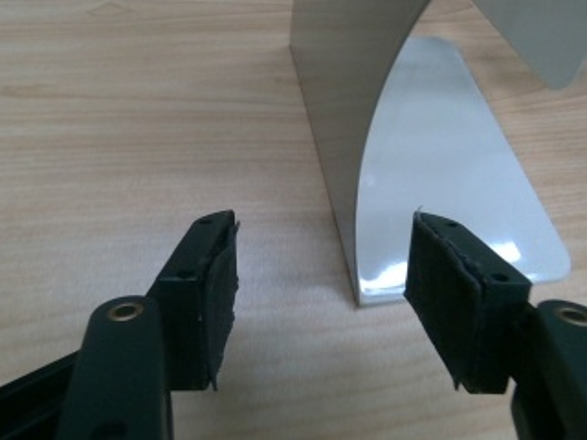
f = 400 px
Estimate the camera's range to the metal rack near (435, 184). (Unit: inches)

6.4in

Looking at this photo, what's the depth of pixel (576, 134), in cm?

18.5cm

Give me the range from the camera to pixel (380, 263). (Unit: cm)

14.1cm

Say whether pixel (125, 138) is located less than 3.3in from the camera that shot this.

No

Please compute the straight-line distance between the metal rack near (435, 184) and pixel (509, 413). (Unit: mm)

84mm

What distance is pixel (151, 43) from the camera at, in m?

0.188m

